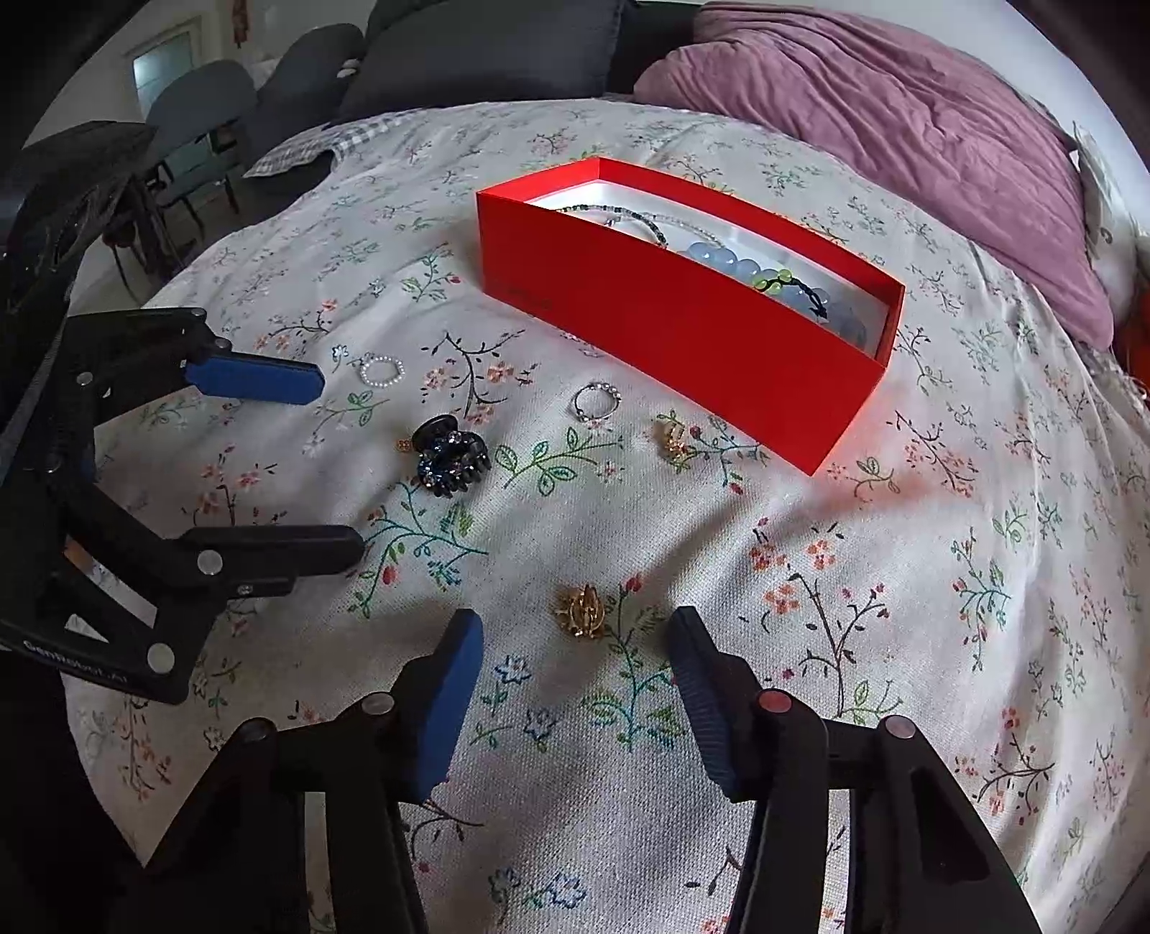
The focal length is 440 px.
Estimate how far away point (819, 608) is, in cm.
12.0
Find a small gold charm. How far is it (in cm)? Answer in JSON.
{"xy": [581, 614], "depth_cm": 12.4}
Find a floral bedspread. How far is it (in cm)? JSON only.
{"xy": [956, 578], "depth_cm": 12.2}
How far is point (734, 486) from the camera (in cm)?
14.4
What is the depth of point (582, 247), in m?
0.149
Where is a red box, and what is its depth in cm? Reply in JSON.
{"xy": [696, 329], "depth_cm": 14.4}
